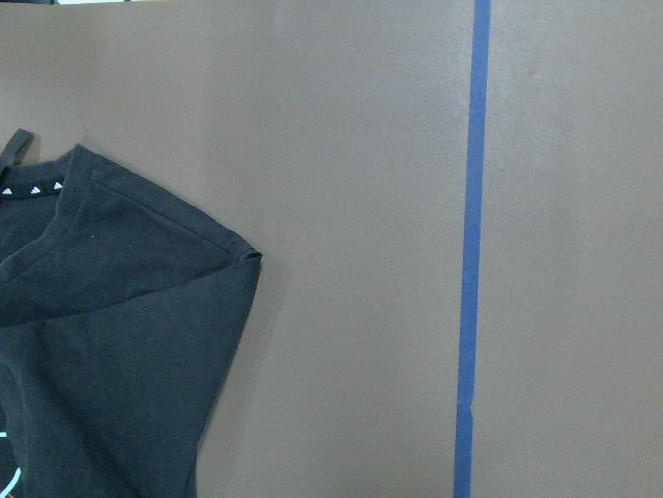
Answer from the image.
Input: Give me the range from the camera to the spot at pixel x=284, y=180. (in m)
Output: It's roughly 0.323 meters from the lens.
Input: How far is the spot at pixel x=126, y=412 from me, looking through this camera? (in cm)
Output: The spot at pixel x=126, y=412 sits about 31.1 centimeters away.
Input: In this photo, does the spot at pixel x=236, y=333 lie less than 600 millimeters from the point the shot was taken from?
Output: yes
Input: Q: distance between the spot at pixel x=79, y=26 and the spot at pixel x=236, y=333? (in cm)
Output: Straight line: 25.9 centimeters.
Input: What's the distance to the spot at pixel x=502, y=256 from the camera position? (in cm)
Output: The camera is 29.9 centimeters from the spot at pixel x=502, y=256.
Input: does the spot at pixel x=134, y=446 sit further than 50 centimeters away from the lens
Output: no
